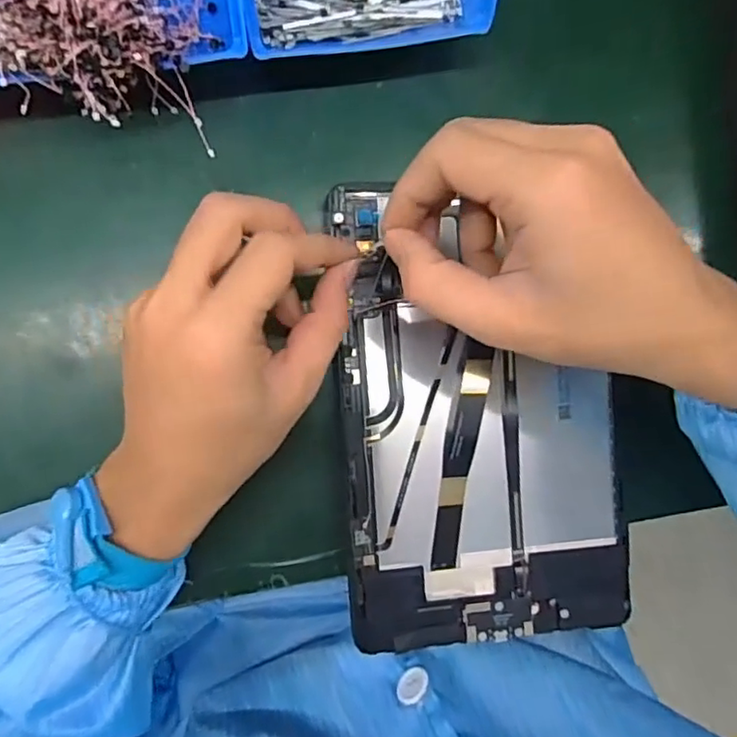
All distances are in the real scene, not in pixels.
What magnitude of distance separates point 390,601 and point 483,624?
0.052m

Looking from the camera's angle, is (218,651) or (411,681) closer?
(411,681)

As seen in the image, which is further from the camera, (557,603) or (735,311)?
(557,603)

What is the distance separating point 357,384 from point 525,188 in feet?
0.466

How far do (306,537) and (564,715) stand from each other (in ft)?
0.535

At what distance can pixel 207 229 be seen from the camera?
233 millimetres

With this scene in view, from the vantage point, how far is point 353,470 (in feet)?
1.023

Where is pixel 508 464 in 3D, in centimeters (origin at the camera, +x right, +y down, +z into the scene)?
(7.5, 5.1, 32.3)

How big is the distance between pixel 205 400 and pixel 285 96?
18.7cm

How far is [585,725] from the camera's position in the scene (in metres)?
0.288

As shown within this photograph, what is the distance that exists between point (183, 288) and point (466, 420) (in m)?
0.156

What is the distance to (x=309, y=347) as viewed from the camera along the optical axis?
0.259 meters

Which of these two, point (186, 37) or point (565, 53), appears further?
point (565, 53)

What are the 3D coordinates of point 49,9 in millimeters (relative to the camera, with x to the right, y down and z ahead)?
(-133, -149, 251)

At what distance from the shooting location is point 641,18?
35.2 centimetres

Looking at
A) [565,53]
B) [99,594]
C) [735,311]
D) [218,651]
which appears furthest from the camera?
[218,651]

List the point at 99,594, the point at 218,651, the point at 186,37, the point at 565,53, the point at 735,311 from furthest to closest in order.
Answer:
the point at 218,651, the point at 565,53, the point at 186,37, the point at 99,594, the point at 735,311

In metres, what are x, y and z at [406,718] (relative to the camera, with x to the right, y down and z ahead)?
(0.020, 0.182, 0.314)

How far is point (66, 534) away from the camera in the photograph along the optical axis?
25.0 centimetres

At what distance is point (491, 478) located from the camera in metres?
0.323

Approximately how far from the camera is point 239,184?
0.331 meters

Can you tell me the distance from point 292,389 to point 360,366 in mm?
62

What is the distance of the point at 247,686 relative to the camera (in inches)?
15.27
